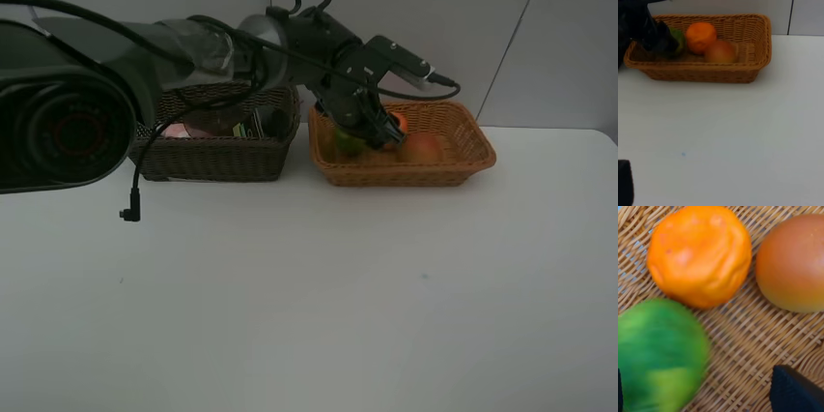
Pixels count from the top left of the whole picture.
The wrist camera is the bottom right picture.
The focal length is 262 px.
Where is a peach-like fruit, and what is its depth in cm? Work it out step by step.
Location: (793, 265)
Endpoints: (790, 218), (790, 310)
Apparent span = 310 - 218 = 92 px
True span ~ 5.8 cm
Distance from the camera = focal length * true span / apparent span = 262 * 5.8 / 92 = 16.5 cm
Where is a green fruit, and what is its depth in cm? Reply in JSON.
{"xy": [656, 355], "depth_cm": 13.4}
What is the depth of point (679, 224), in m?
0.166
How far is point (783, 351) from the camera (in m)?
0.185
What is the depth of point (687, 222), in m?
0.165
